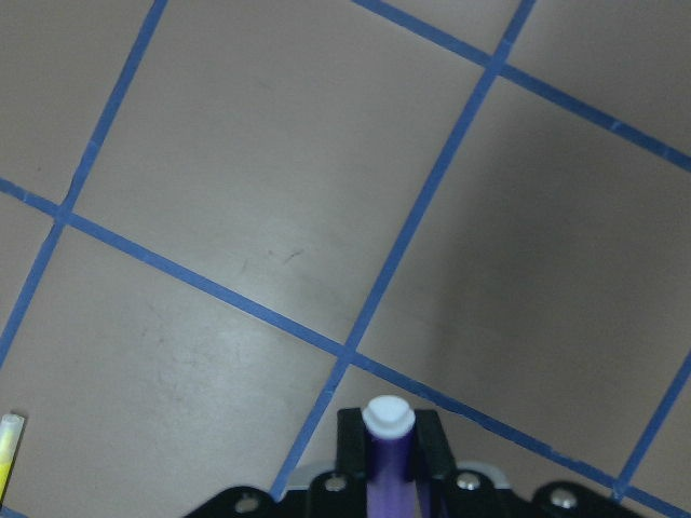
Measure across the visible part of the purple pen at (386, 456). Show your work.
Actual span ≈ 1.1 cm
Opposite edges: (368, 456), (411, 456)
Apparent span = 411 - 368 = 43 px
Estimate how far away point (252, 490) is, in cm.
10.9
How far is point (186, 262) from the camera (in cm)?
38.4
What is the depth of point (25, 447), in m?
0.397
